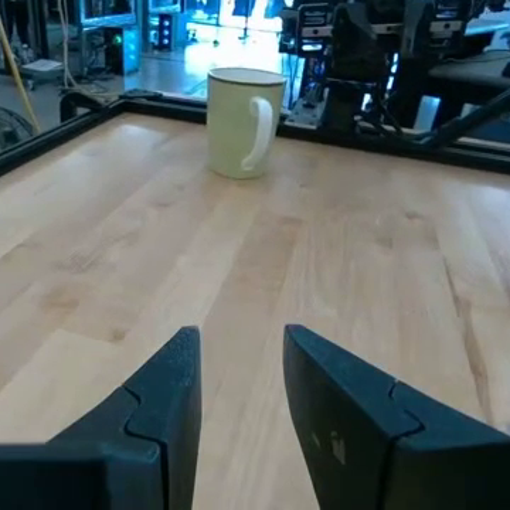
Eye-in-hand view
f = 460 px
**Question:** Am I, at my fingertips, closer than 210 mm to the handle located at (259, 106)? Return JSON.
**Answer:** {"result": false}

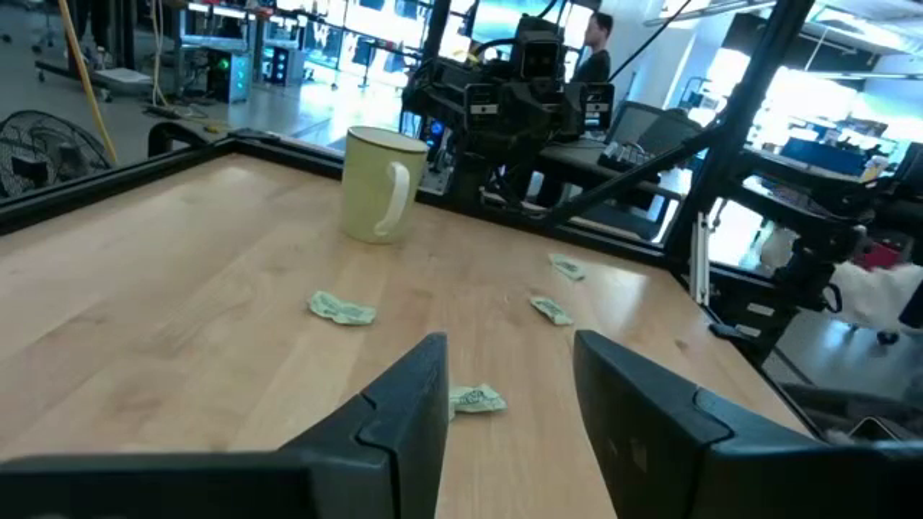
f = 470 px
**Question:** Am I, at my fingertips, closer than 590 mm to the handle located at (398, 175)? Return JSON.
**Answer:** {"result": true}

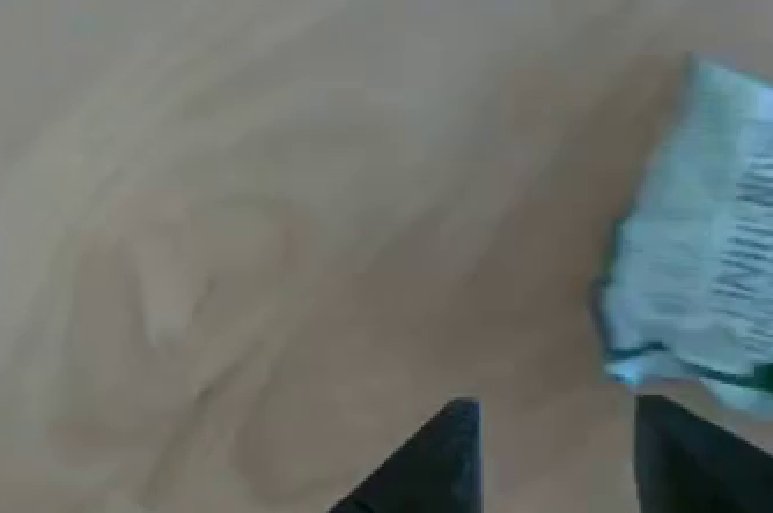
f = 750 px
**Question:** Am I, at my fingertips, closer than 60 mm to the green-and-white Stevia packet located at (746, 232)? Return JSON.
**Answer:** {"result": true}

